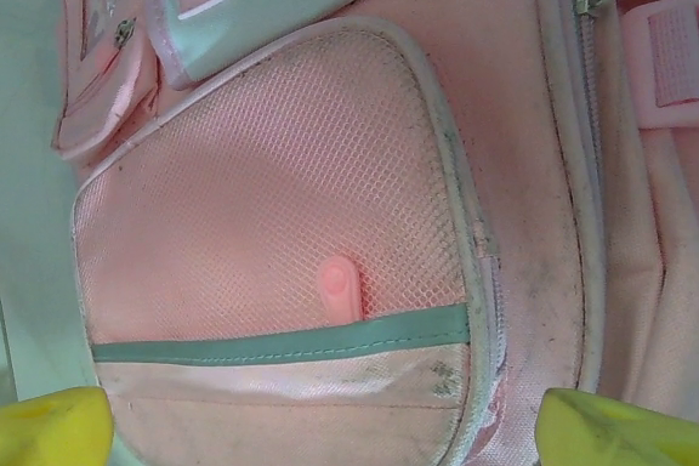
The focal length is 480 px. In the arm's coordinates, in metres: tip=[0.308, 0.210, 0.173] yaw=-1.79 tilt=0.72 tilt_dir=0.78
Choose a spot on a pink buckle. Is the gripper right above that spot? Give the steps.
Pink buckle: pixel (666, 30)
Going straight down, the gripper lands at: (412, 360)
Gap right in the image ≈ 0.049 m
Gap up in the image ≈ 0.086 m
Image right, in the arm's axes = (cos(yaw), sin(yaw)) = (cos(-1.79), sin(-1.79)) = (-0.217, -0.976)
Image up, in the arm's axes = (-sin(yaw), cos(yaw)) = (0.976, -0.217)
Move = gap right × image right + gap up × image up = 0.049 × (-0.217, -0.976) + 0.086 × (0.976, -0.217) = (0.073, -0.066) m
Target = tip + move = (0.308, 0.210) + (0.073, -0.066) = (0.381, 0.144) m
Length of the move = √(0.073² + (-0.066)²) = 0.098 m
Lined up (within 0.02 m)? 0.098 ≥ 0.02, so no
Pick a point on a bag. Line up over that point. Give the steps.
Bag: pixel (397, 225)
Going straight down, the gripper lands at: (412, 360)
Gap right in the image ≈ -0.006 m
Gap up in the image ≈ 0.035 m
Image right, in the arm's axes = (cos(yaw), sin(yaw)) = (cos(-1.79), sin(-1.79)) = (-0.217, -0.976)
Image up, in the arm's axes = (-sin(yaw), cos(yaw)) = (0.976, -0.217)
Move = gap right × image right + gap up × image up = -0.006 × (-0.217, -0.976) + 0.035 × (0.976, -0.217) = (0.035, -0.002) m
Target = tip + move = (0.308, 0.210) + (0.035, -0.002) = (0.343, 0.208) m
Length of the move = √(0.035² + (-0.002)²) = 0.035 m
Lined up already (within 0.02 m)? 0.035 ≥ 0.02, so no
